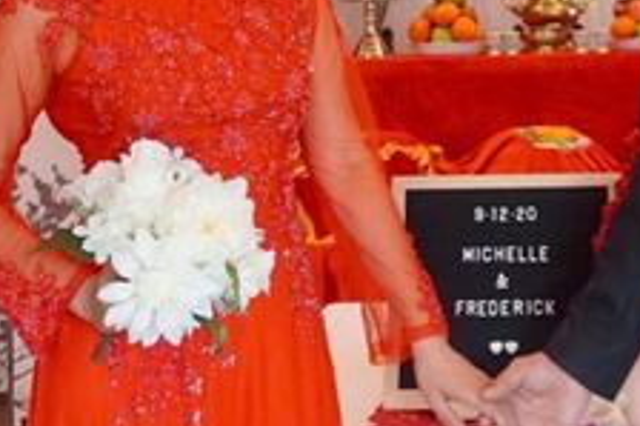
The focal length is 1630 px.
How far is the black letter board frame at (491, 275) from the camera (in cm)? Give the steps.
Edges: (392, 185), (616, 185)
True span ≈ 27.2 cm
Apparent span = 616 - 392 = 224 px
Distance = focal length · true span / apparent span = 1630 · 27.2 / 224 = 197.9 cm
